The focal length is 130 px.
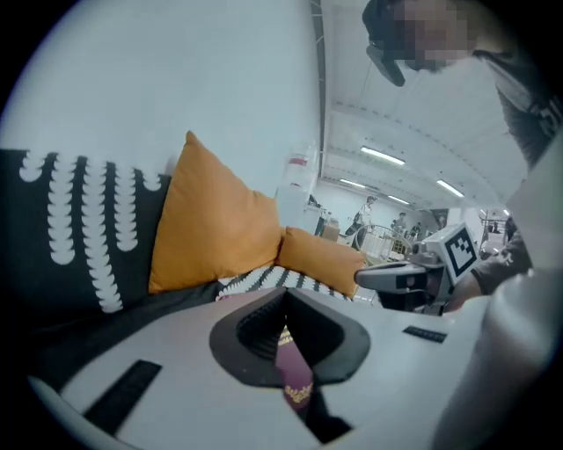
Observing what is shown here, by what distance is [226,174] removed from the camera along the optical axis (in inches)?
14.54

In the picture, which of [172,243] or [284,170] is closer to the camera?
[172,243]

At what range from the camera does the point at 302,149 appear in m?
1.191

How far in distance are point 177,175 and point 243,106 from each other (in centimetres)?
50.4

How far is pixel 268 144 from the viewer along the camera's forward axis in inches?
33.22

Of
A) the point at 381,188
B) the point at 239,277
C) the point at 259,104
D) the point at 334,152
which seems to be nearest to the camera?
the point at 239,277

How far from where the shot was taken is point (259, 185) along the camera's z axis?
0.909m

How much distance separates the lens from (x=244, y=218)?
1.374 feet

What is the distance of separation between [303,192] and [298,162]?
0.303 m

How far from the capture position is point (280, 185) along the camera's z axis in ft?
4.094

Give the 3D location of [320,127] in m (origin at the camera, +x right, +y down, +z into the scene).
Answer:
(0.893, -2.270, 2.610)

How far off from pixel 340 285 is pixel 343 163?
4.810m

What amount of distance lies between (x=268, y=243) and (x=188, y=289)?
326 mm

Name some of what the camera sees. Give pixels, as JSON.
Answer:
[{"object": "book", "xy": [296, 376]}]

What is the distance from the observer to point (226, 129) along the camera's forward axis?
1.539 ft

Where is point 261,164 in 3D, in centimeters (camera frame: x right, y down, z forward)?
(-13.7, -40.5, 84.6)

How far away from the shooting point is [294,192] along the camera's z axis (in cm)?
118.2

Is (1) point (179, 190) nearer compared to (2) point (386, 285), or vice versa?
(2) point (386, 285)
